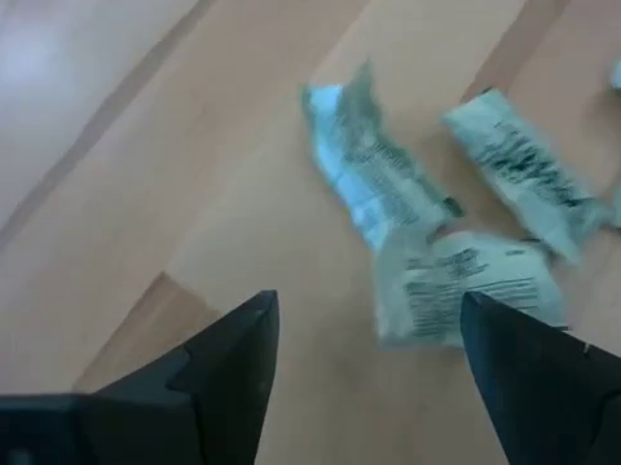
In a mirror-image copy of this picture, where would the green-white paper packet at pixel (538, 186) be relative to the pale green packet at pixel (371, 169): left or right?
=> Left
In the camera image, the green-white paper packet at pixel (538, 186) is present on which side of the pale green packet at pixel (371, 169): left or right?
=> Right
